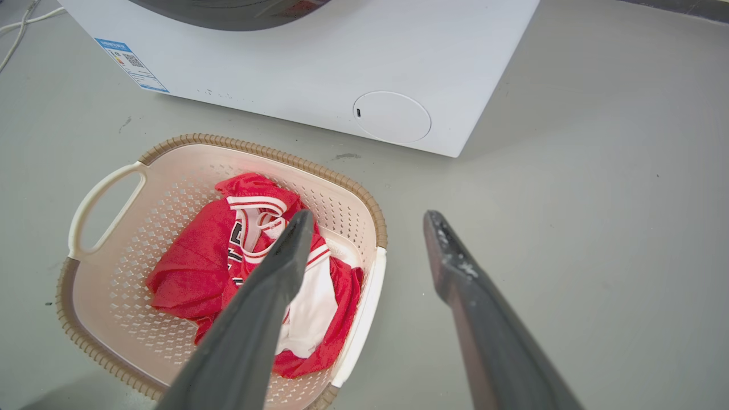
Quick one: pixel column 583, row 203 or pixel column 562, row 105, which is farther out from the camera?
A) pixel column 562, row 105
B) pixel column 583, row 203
A) pixel column 562, row 105
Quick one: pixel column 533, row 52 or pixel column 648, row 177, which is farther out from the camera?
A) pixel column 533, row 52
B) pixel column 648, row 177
A) pixel column 533, row 52
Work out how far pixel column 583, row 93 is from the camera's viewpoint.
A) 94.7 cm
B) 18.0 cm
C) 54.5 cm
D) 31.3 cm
C) 54.5 cm
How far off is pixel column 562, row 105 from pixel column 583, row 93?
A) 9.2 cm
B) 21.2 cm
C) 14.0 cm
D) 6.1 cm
D) 6.1 cm
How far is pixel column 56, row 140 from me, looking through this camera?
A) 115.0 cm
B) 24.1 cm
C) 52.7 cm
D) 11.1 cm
C) 52.7 cm
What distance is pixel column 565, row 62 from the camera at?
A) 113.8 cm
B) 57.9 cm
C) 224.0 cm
B) 57.9 cm
